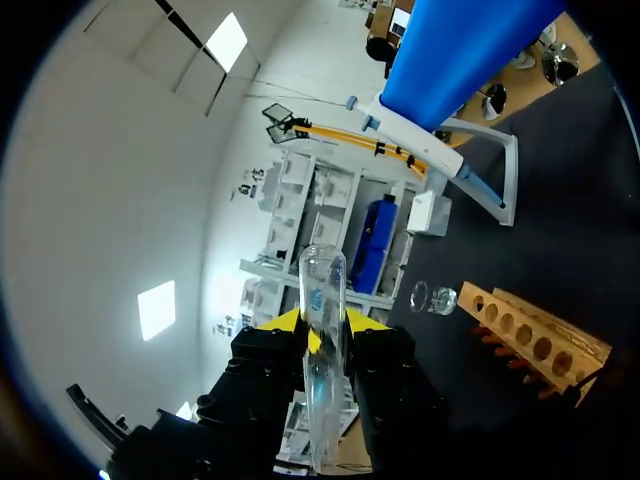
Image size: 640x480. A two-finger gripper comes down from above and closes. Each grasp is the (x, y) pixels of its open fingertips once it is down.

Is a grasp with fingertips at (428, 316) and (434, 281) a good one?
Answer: Yes

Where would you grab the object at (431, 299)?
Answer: [[425, 318], [434, 279]]

